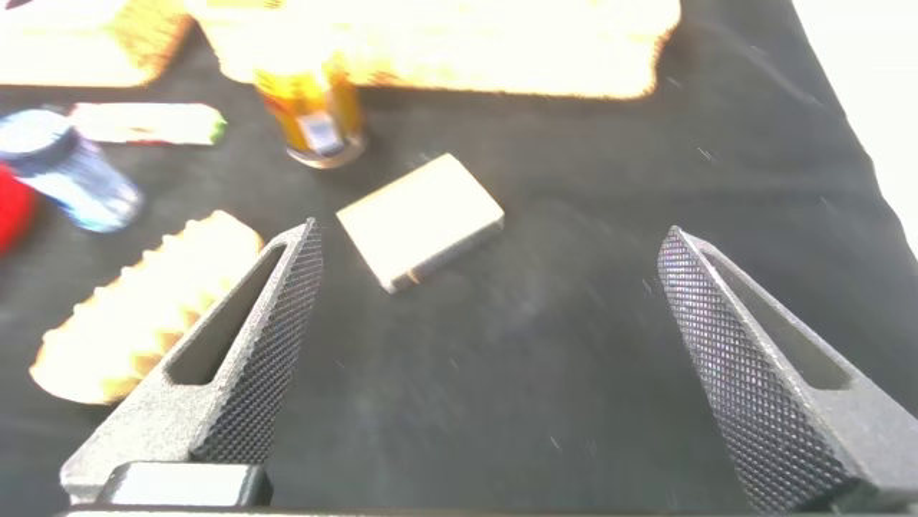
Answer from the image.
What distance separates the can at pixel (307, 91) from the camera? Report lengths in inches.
It's roughly 12.6 in from the lens.

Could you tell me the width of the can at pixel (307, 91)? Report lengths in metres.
Best guess: 0.062 m.

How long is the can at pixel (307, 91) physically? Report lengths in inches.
Somewhere around 3.5 in.

